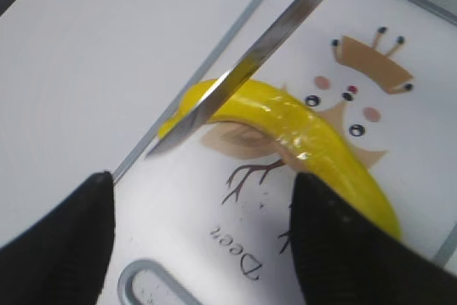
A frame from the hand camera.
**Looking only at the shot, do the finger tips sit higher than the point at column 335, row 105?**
no

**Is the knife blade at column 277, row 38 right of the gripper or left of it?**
right

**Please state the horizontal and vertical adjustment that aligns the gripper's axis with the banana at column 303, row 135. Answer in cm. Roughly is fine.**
7 right / 6 down

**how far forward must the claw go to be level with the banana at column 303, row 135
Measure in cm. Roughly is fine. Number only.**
17

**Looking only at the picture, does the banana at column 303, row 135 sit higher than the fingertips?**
yes

